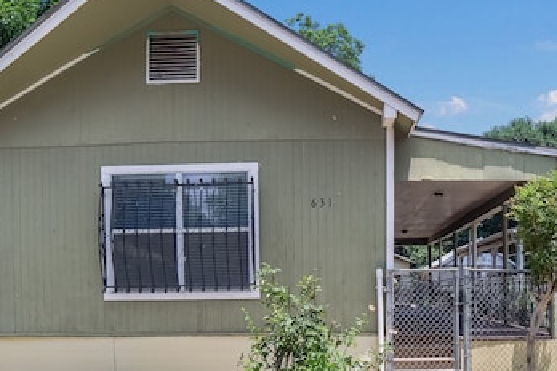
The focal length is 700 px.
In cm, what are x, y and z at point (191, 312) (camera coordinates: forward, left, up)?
(827, 104, -151)

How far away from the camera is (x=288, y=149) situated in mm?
8377

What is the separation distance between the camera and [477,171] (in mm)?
8431

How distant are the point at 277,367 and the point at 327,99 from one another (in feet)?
14.2

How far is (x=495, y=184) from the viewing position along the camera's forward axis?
9.19 metres

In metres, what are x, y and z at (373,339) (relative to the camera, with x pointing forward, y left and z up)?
(8.33, -1.09, -1.79)

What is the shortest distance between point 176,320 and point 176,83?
2850mm

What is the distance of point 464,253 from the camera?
83.9 feet

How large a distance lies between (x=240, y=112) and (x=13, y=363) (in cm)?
413

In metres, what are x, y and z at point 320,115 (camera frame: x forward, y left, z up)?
(8.40, -0.50, 0.83)

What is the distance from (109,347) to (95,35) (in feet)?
12.3

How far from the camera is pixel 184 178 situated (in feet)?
27.2

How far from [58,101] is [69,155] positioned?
2.27 feet

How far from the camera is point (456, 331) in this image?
8.14 metres

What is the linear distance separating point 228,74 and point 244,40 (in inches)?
17.4

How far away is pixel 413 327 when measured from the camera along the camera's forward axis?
8.47 metres

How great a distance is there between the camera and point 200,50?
8384 millimetres

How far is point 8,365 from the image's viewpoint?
8.30m
